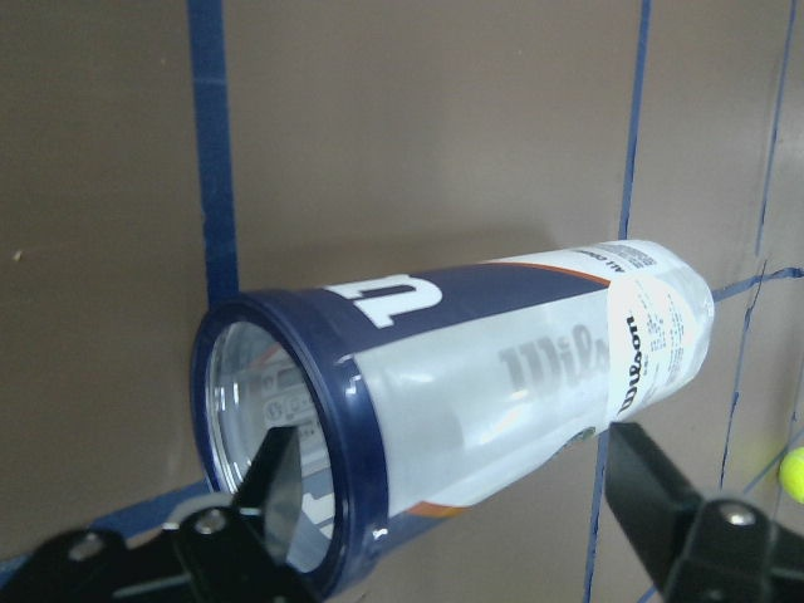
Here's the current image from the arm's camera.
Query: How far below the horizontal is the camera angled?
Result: ~46°.
